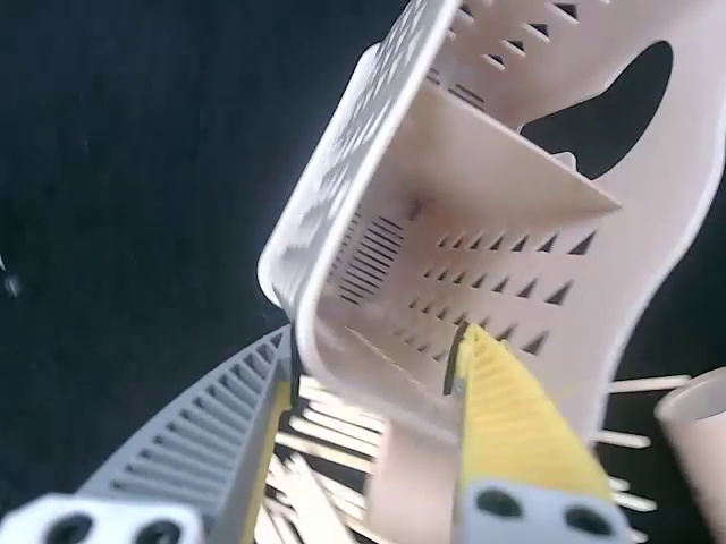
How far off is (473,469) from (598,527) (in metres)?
0.02

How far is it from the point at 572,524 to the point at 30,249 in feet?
0.88

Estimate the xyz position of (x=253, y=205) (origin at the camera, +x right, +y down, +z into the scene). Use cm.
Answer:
(-5.0, -3.1, 26.5)

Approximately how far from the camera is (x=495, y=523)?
0.241 feet

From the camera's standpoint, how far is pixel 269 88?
10.49 inches

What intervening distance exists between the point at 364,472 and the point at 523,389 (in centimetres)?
18.2

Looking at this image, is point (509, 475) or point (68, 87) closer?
point (509, 475)

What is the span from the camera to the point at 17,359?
0.835 ft

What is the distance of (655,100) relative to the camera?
282 millimetres

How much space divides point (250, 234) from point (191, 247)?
3.0 centimetres

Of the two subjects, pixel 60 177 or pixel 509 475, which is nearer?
pixel 509 475

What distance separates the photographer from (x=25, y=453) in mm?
254

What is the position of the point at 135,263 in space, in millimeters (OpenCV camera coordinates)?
(-108, -1, 260)

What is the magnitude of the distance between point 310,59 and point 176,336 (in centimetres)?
15.8

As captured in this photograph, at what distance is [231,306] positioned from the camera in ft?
0.86

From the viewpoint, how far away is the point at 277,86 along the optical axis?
0.875ft

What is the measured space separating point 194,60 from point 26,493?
0.760 feet

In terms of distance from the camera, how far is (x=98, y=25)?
26.1 cm

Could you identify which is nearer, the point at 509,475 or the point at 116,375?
the point at 509,475

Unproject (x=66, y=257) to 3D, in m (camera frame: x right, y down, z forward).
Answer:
(-0.141, -0.004, 0.257)

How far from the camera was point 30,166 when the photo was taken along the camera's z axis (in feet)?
0.84
